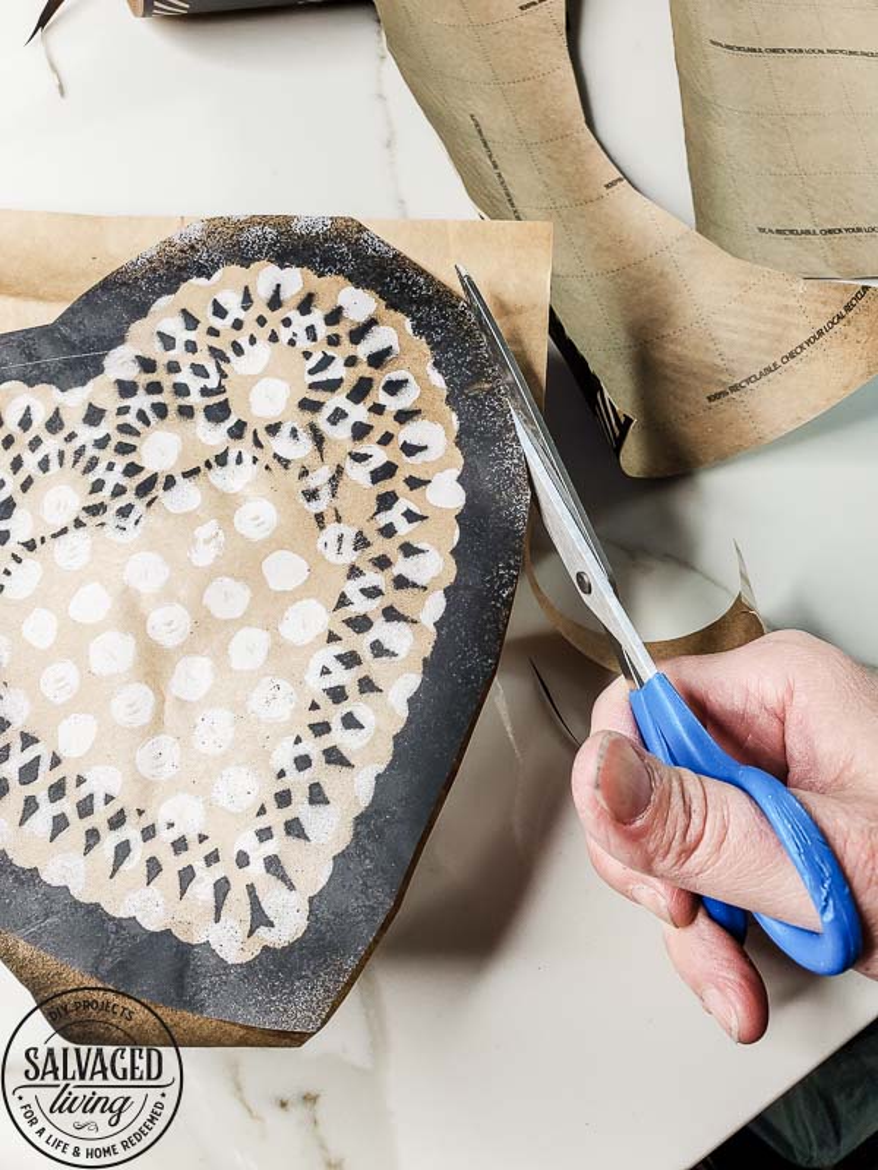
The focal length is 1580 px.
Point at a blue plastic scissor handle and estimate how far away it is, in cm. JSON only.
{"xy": [780, 815], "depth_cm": 35.3}
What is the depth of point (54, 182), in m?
0.539
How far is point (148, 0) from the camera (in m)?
0.553
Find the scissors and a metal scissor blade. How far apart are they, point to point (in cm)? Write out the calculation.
Scissors: pixel (668, 705), depth: about 37.9 cm
Metal scissor blade: pixel (562, 500), depth: about 41.1 cm
Difference in the image plane: about 5.6 cm
Depth difference = 41.1 - 37.9 = 3.2 cm
Total distance = sqrt(difference in the image plane^2 + depth difference^2) = sqrt(5.6^2 + 3.2^2) = 6.4 cm
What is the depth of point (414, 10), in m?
0.526
